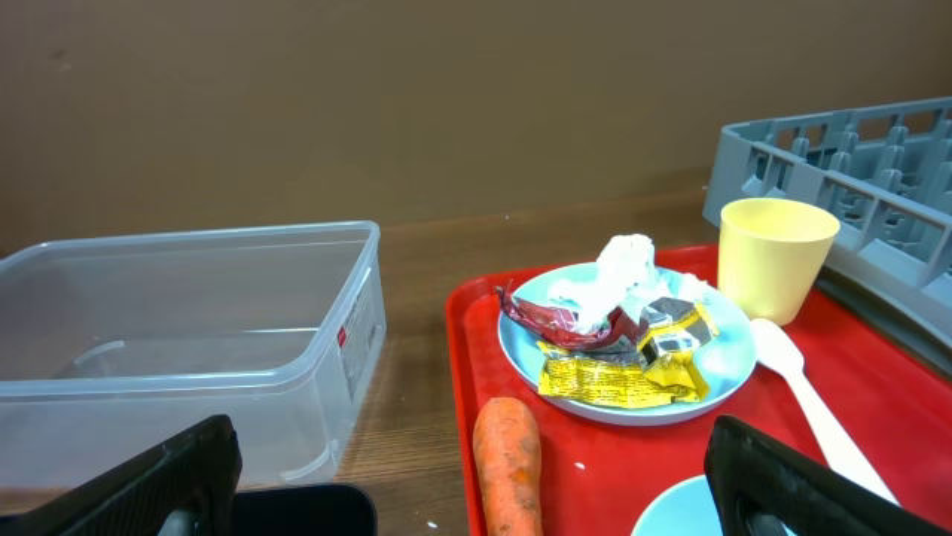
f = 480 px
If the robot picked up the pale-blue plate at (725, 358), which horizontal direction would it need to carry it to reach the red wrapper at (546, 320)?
left
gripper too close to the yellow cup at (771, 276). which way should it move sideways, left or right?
left
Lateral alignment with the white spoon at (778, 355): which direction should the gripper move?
right
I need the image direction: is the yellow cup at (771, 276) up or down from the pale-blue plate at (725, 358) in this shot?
up
